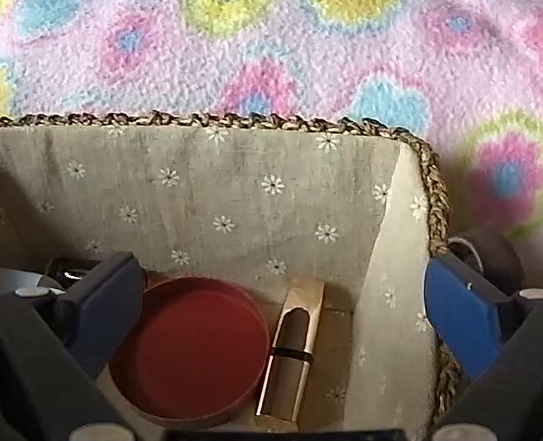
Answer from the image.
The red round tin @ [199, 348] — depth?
Roughly 28.5 centimeters
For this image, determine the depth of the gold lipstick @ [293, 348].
Roughly 26.9 centimeters
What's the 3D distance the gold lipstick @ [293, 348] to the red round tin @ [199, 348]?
Roughly 4.5 centimeters
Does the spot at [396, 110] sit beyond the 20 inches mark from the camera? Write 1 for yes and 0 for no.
0
